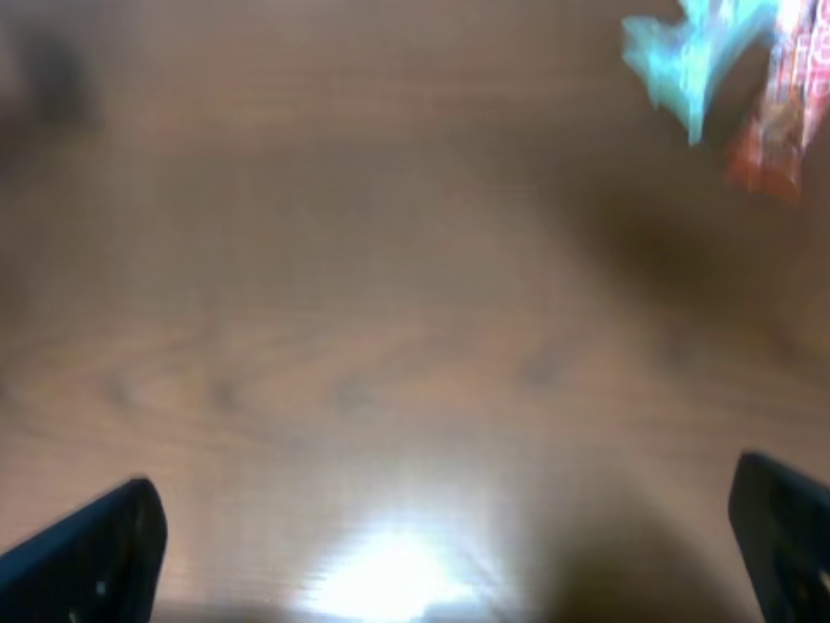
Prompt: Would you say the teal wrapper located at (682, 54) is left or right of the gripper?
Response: Right.

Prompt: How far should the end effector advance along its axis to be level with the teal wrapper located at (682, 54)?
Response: Around 14.2 inches.

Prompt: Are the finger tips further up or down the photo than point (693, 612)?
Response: Up.

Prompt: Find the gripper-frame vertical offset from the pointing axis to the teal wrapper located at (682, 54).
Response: Up 2.8 inches.

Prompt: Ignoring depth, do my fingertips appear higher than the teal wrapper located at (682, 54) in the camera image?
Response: No.

